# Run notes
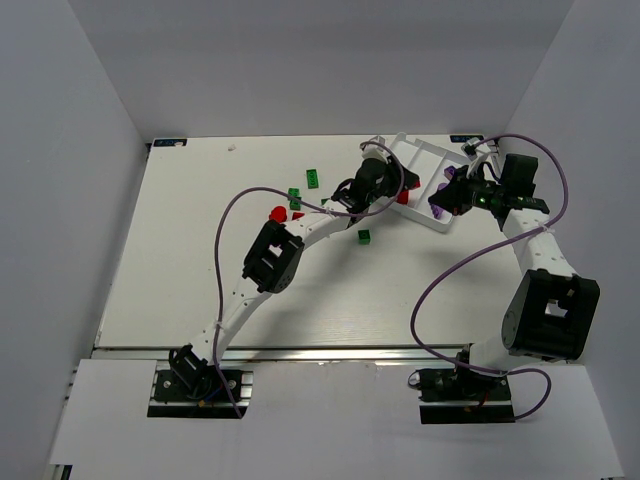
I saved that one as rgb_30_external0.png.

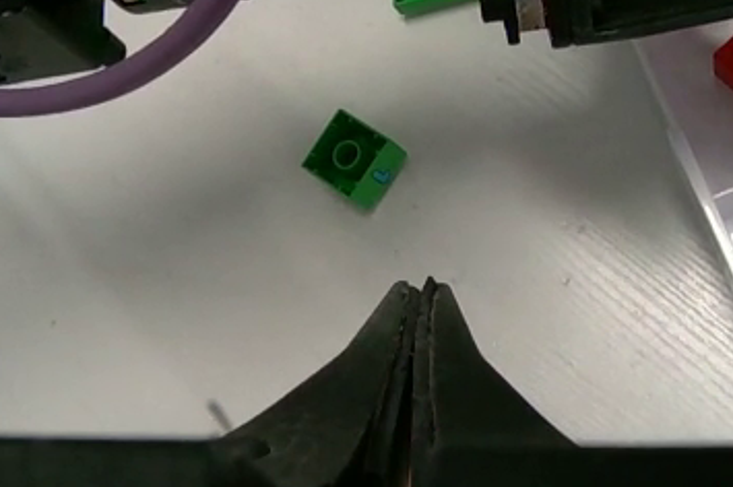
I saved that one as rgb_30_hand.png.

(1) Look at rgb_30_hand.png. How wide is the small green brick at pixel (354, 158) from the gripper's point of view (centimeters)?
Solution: 3.9 cm
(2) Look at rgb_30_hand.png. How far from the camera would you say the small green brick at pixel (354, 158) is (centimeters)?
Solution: 36.6 cm
